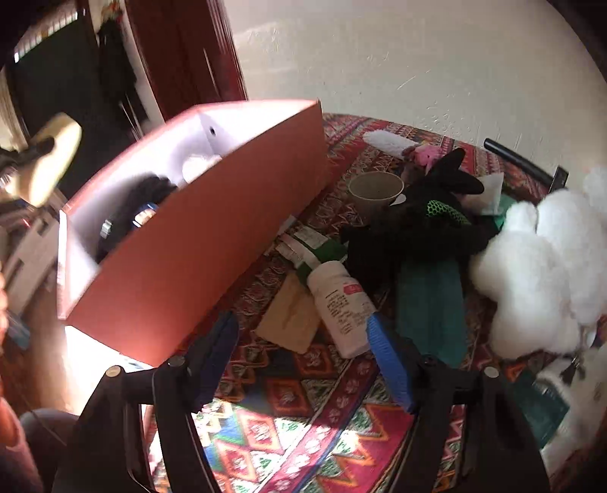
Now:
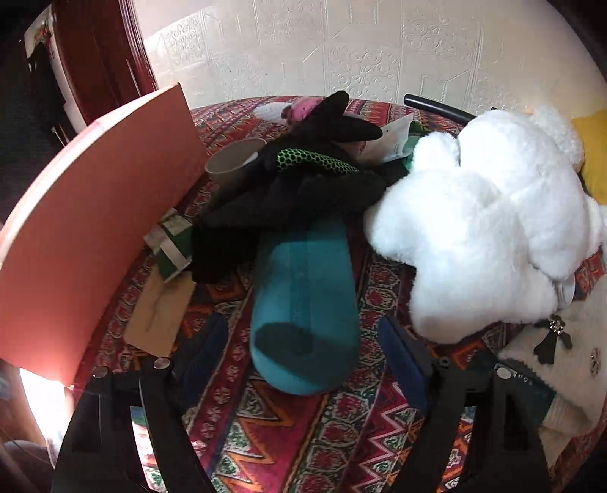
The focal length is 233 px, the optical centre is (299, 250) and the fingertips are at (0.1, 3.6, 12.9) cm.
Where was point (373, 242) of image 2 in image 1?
[474, 280]
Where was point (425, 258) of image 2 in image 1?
[507, 299]
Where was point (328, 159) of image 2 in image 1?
[456, 213]
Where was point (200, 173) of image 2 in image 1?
[322, 187]
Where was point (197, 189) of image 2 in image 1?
[319, 202]
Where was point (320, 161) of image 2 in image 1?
[452, 214]
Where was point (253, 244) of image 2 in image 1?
[394, 271]
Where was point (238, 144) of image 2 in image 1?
[367, 173]
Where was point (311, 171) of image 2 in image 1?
[444, 220]
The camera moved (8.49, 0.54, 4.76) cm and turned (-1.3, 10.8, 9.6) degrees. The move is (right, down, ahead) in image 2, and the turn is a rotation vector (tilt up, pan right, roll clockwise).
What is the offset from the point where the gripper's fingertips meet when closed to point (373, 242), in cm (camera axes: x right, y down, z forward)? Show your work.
Same point in image 1: (474, 280)
Lens distortion: too large to triangulate
Estimated depth ≈ 17.3 cm
Right of the camera ≈ 5.7 cm
Down from the camera ≈ -0.6 cm
From the fingertips = (right, down, depth) - fingertips = (5.7, -0.6, 17.3) - (0.1, 3.6, 12.9) = (5.6, -4.2, 4.4) cm
Would closing now pinch that exact spot? no
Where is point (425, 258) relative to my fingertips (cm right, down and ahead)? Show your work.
Same point in image 1: (507, 299)
Lens distortion: too large to triangulate
Estimated depth ≈ 13.5 cm
Right of the camera ≈ 8.1 cm
Down from the camera ≈ 0.5 cm
From the fingertips = (right, down, depth) - fingertips = (8.1, 0.5, 13.5) - (0.1, 3.6, 12.9) = (8.0, -3.1, 0.6) cm
Would closing now pinch that exact spot? no
